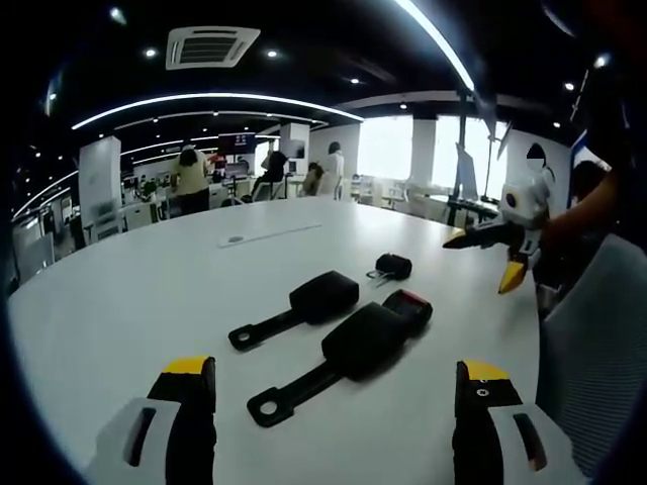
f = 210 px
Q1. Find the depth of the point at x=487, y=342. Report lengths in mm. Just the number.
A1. 196

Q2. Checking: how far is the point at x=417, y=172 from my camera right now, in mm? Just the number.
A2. 4069

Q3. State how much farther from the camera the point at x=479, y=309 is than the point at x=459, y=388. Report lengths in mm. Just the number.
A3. 182

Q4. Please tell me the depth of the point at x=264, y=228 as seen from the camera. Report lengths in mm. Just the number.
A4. 565

